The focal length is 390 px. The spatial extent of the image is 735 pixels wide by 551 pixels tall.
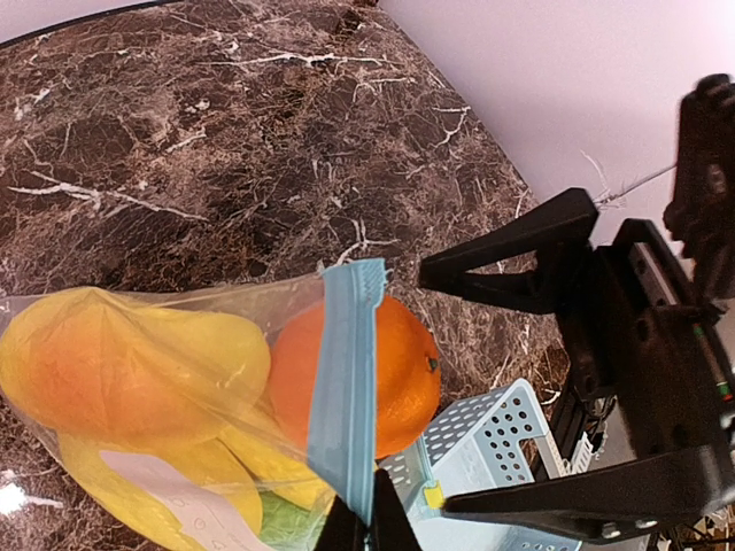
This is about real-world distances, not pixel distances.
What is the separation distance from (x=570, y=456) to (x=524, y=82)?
0.612 metres

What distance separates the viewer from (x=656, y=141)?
501 mm

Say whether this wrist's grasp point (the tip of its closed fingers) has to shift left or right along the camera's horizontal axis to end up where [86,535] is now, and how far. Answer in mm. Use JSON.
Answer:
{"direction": "left", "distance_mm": 178}

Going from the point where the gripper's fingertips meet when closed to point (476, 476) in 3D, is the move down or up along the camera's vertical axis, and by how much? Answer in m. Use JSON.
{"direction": "down", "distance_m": 0.149}

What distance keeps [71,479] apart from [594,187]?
81.2 cm

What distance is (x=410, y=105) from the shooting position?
519 mm

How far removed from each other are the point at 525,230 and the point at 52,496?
307mm

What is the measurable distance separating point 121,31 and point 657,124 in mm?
766

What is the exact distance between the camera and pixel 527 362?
46.1 centimetres

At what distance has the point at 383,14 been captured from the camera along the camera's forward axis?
1.951 feet

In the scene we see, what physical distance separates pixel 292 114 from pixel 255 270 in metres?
0.186

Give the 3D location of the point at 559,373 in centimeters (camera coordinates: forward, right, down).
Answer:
(49.7, 28.7, 13.7)

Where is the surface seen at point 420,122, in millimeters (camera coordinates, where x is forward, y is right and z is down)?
(518, 88, -216)

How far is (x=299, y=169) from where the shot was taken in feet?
1.218

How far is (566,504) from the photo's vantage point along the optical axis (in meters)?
0.083

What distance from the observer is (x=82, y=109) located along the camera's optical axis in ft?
0.866

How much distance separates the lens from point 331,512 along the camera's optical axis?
0.071 metres

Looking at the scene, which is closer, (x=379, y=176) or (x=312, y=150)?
(x=312, y=150)

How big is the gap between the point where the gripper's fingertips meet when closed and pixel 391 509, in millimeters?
23

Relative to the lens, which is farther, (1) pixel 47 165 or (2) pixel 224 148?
(2) pixel 224 148

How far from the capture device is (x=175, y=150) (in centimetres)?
30.4

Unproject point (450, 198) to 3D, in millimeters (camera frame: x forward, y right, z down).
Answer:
(488, 119, -101)

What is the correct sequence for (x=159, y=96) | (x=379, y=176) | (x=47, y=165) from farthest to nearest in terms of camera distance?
(x=379, y=176) → (x=159, y=96) → (x=47, y=165)

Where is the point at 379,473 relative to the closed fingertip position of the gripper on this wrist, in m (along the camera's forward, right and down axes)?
(-0.006, 0.003, -0.007)

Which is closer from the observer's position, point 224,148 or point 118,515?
point 118,515

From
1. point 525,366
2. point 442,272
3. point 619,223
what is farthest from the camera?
point 619,223

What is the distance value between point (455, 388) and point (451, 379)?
1.0cm
